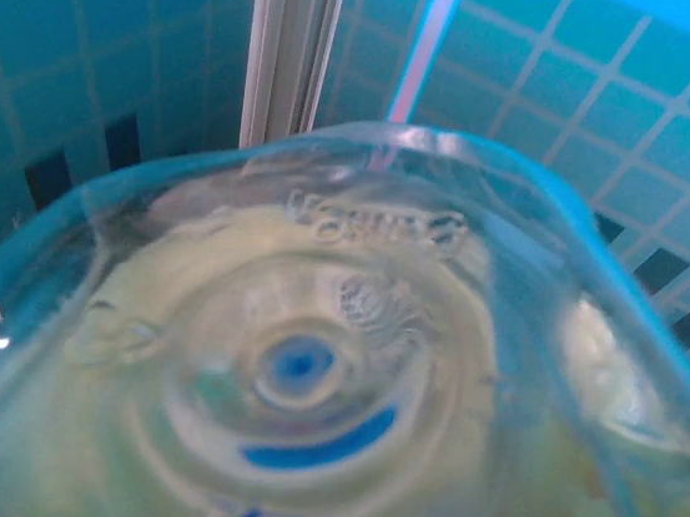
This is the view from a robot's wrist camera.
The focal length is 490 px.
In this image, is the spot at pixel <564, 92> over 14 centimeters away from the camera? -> Yes.
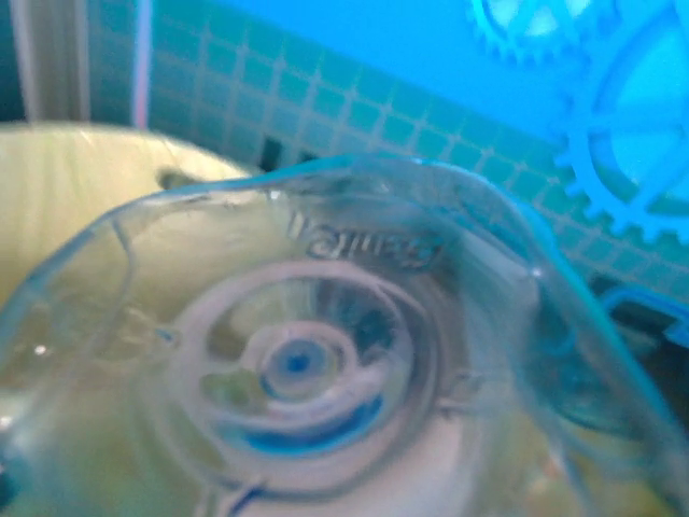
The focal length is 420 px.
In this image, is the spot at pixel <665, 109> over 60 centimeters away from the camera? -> No.
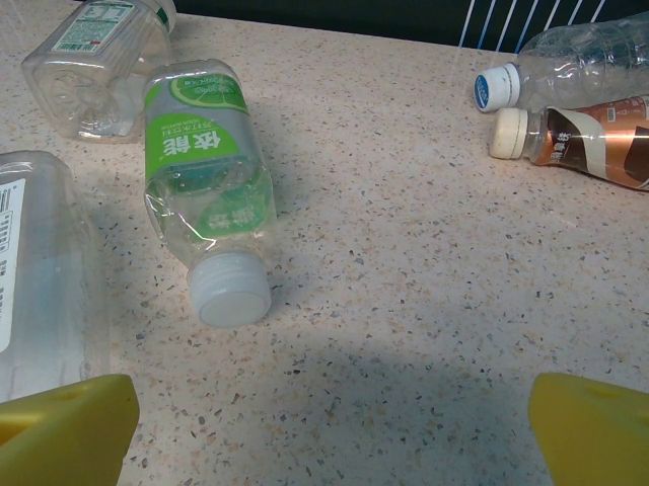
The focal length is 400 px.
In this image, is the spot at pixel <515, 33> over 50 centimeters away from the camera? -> No.
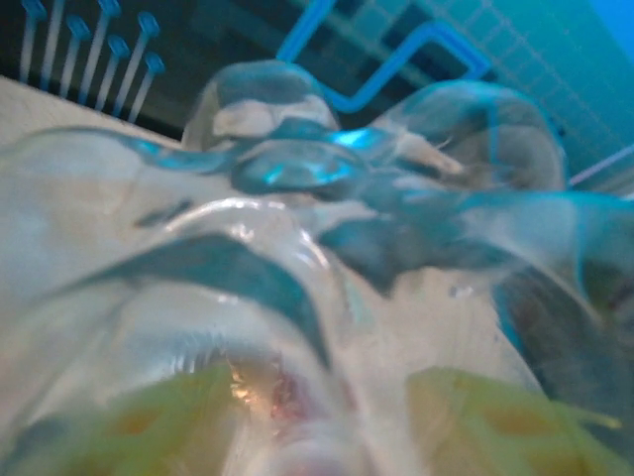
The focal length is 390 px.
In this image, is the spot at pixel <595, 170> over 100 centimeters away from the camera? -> No.
